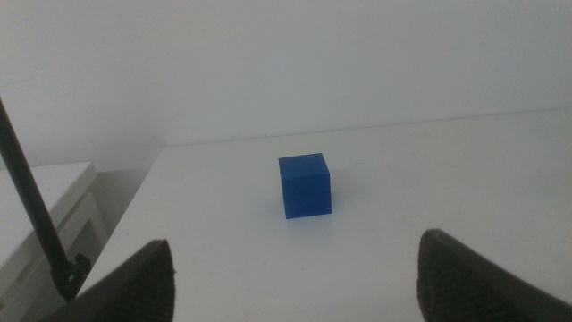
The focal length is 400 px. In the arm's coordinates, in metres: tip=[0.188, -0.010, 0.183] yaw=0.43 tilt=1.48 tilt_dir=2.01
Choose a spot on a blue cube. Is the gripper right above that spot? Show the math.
Blue cube: pixel (305, 186)
Going straight down, the gripper lands: below the image
Offset right in the image: about 0.007 m
Offset up in the image: about 0.271 m
Image right, in the arm's axes = (cos(yaw), sin(yaw)) = (cos(0.43), sin(0.43)) = (0.909, 0.417)
Image up, in the arm's axes = (-sin(yaw), cos(yaw)) = (-0.417, 0.909)
Move = offset right * image right + offset up * image up = 0.007 * (0.909, 0.417) + 0.271 * (-0.417, 0.909) = (-0.107, 0.249) m
Target = tip + move = (0.188, -0.010) + (-0.107, 0.249) = (0.081, 0.239) m
Distance to move = sqrt((-0.107)^2 + 0.249^2) = 0.271 m
Lined up (within 0.02 m)? 0.271 >= 0.02, so no
